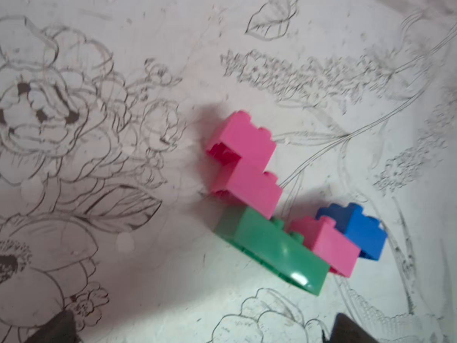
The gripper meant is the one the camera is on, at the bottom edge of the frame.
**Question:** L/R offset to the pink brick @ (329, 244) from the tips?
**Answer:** right 75 mm

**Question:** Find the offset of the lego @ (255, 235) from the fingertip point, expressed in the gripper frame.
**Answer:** right 28 mm, then up 0 mm, then forward 51 mm

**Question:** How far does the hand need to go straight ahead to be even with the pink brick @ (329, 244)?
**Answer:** 60 mm

